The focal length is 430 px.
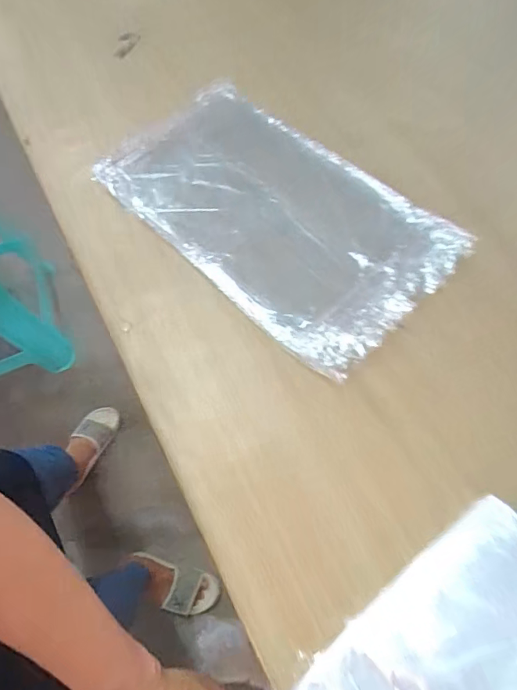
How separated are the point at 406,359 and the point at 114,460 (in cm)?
110.4

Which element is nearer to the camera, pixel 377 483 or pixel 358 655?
pixel 358 655

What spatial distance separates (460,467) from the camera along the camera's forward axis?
39.3 centimetres

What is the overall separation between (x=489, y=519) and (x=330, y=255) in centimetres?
29.3

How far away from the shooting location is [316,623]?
14.00 inches

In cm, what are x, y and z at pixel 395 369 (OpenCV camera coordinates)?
(13.1, 2.3, 41.7)

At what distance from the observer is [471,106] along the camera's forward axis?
567mm

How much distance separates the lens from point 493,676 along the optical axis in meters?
0.291

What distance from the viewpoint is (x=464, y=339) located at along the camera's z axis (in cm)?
43.6

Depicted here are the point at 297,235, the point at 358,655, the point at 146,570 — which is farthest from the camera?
the point at 146,570

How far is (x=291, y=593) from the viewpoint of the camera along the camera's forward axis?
1.211ft

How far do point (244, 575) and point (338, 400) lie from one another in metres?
0.176

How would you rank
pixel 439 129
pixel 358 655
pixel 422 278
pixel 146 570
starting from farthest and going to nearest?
1. pixel 146 570
2. pixel 439 129
3. pixel 422 278
4. pixel 358 655

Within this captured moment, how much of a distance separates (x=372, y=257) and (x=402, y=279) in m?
0.043

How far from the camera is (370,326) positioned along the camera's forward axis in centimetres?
42.5

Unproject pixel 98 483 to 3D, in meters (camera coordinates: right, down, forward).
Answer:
(-0.475, 0.412, 1.283)

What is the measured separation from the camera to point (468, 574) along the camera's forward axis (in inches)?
12.60

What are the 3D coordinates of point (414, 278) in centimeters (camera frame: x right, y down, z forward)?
(16.0, -6.8, 45.0)

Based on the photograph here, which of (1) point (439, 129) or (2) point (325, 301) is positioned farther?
(1) point (439, 129)

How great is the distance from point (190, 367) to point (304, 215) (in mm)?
224

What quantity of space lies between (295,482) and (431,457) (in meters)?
0.125

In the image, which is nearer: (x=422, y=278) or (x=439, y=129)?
(x=422, y=278)

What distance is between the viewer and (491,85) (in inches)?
21.65
